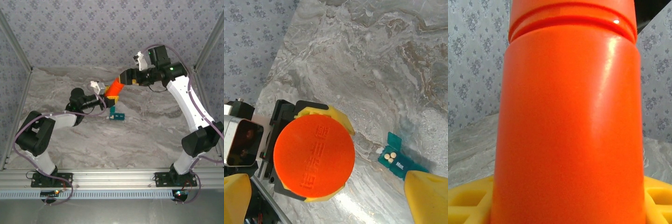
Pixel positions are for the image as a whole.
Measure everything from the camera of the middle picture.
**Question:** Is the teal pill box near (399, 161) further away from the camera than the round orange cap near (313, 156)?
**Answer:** yes

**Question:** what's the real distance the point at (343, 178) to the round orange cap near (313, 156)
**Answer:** Going straight from the point at (343, 178) to the round orange cap near (313, 156) covers 21 millimeters.

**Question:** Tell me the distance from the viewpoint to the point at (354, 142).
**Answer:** Along the camera's viewing axis, the point at (354, 142) is 434 millimeters out.

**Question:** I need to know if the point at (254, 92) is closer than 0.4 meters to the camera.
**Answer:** no

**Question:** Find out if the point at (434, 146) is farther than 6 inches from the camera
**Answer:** yes

